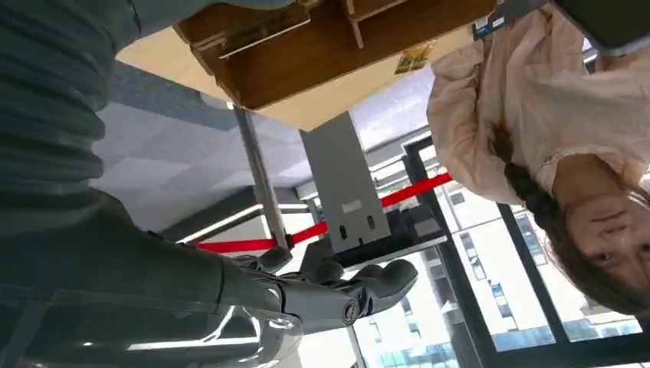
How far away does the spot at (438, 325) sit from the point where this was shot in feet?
11.3 ft
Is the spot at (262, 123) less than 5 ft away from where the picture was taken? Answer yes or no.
no
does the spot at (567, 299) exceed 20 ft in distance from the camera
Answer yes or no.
no
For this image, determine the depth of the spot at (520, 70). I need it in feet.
2.4 ft
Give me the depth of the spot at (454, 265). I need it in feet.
11.4 ft
